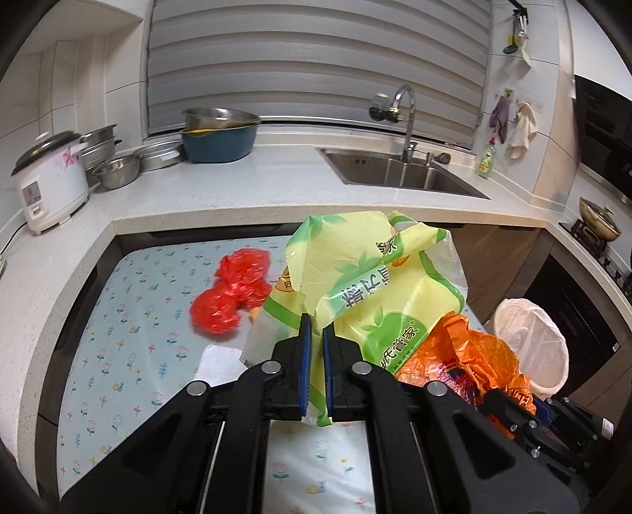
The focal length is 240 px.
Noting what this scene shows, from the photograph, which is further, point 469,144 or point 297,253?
point 469,144

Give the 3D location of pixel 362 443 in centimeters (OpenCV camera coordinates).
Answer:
(4.9, 20.0, 20.1)

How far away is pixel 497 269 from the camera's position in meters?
0.822

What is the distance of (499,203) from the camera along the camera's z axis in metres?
0.688

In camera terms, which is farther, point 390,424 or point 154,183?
point 154,183

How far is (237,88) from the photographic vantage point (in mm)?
764

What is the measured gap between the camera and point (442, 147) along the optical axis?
104.7cm

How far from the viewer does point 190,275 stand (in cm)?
39.0

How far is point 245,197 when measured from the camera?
48.6 cm

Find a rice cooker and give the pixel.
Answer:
[47,182]

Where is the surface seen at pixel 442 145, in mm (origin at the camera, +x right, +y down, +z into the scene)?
(666, -587, 1066)

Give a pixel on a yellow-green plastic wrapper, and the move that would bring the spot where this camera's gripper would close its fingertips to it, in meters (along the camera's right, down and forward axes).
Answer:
(371, 277), offset (0.028, -0.024, -0.010)

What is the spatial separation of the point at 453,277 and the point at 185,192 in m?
0.556

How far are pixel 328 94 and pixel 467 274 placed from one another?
35.38 inches

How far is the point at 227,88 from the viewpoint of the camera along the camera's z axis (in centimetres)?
75.4

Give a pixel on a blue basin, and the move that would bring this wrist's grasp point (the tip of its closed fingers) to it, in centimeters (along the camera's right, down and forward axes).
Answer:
(219, 138), offset (-28.6, -38.1, 48.8)

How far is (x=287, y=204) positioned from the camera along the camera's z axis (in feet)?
1.555

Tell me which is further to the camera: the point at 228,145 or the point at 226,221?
the point at 228,145

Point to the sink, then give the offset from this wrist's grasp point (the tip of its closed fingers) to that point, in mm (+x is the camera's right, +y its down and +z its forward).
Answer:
(399, 174), offset (358, -389, 841)

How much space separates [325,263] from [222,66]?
1012 mm

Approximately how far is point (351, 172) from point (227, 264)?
752mm

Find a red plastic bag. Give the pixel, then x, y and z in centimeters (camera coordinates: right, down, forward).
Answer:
(233, 293), at (-11.5, 5.0, 32.0)

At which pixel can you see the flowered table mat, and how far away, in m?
(130,340), 0.266 m
